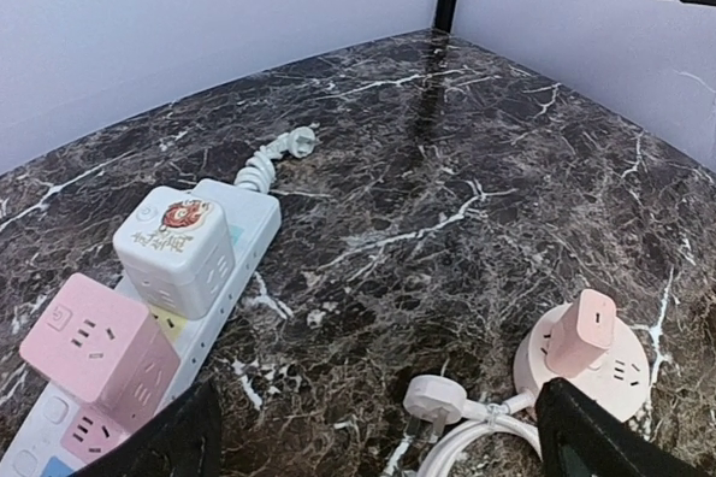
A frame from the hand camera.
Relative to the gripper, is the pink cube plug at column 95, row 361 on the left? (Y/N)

Y

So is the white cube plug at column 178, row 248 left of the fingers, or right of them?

Left

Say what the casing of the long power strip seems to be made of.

Hard plastic

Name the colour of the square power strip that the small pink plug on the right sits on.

The power strip under the small pink plug is round, not square, and it is white.

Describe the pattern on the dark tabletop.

White marble-like veins

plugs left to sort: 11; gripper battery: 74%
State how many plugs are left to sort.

There are 11 plugs left to sort.

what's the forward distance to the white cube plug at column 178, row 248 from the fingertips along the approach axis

Around 0.11 meters

